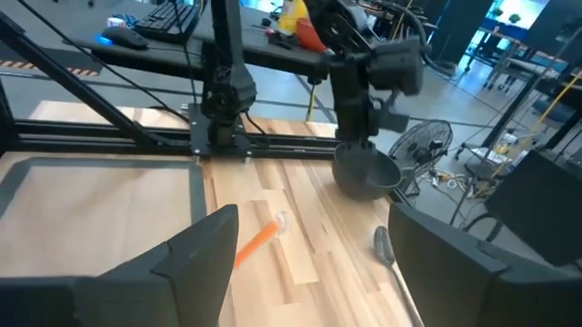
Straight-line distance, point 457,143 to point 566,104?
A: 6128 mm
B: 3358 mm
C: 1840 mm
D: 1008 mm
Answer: D
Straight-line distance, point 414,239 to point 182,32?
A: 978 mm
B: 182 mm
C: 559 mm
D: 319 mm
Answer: A
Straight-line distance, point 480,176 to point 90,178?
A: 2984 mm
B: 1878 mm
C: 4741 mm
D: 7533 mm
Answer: A
